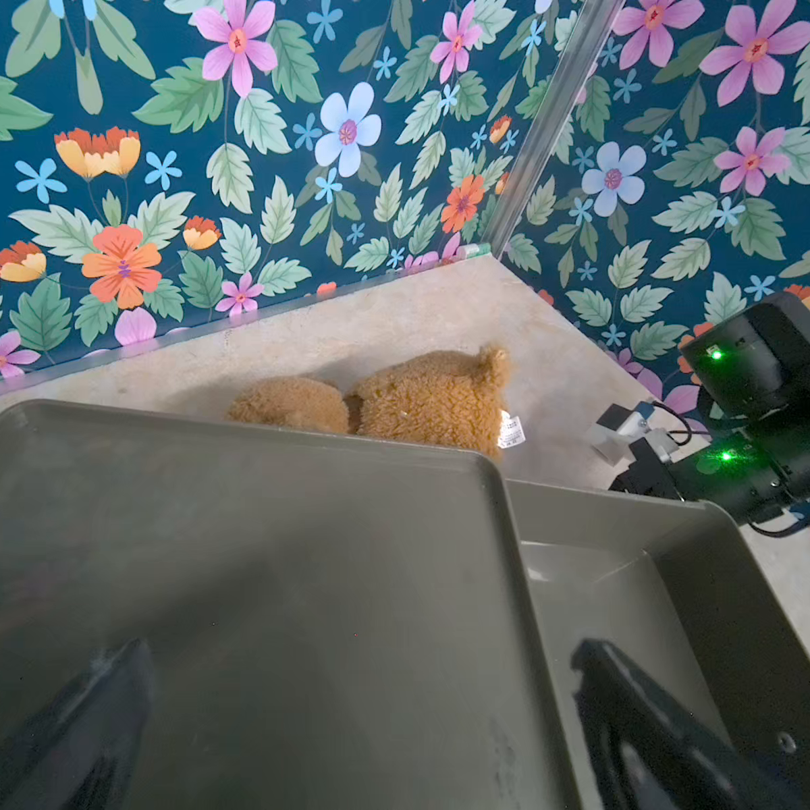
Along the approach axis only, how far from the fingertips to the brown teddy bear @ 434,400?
approximately 0.248 m
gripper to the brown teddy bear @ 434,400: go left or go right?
right
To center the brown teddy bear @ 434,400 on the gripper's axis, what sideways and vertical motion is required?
0.048 m to the right; 0.063 m down
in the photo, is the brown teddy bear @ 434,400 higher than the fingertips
yes
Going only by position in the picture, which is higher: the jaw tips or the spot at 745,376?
the spot at 745,376
